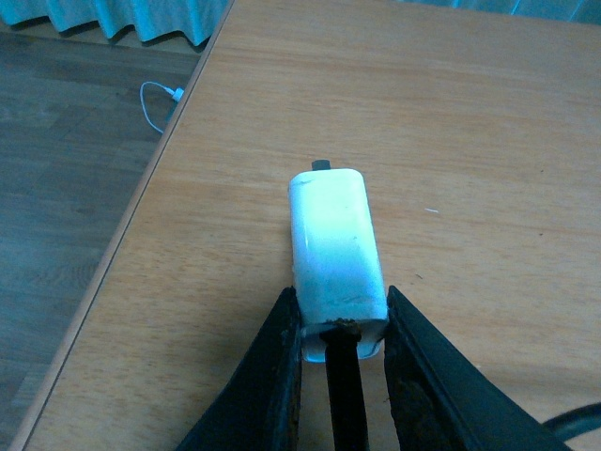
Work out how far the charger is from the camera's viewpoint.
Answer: 0.095 m.
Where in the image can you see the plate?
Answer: Plate not found.
